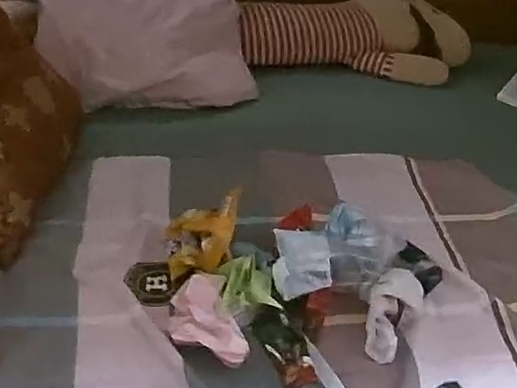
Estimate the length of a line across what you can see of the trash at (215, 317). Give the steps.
True size ≈ 8.5 cm
Endpoints: (172, 299), (240, 328)
Size in the image = √((240 − 172)² + (328 − 299)²) = 74 px
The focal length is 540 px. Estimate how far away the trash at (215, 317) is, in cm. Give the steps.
Depth = focal length × true size / size in the image = 540 × 8.5 / 74 = 62.0 cm
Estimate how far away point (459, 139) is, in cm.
103.0
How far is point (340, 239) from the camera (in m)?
0.651
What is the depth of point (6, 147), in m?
0.722
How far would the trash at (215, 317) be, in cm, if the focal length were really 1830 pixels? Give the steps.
Depth = focal length × true size / size in the image = 1830 × 8.5 / 74 = 210.2 cm
